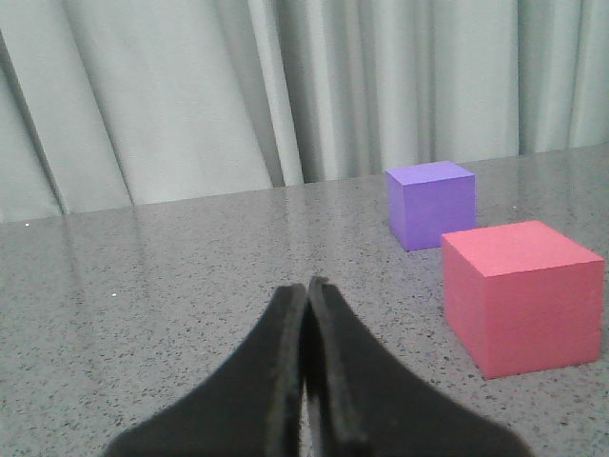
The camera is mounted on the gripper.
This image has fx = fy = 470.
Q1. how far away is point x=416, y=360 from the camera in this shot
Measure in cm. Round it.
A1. It's roughly 26 centimeters from the lens.

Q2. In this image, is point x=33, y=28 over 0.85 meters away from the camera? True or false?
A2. false

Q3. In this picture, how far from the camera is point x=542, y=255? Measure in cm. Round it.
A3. 24 centimeters or so.

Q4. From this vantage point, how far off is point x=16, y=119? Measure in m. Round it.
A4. Roughly 0.61 meters from the viewpoint.

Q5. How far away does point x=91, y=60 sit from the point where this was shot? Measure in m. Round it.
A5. Approximately 0.61 meters.

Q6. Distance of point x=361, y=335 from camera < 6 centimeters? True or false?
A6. false

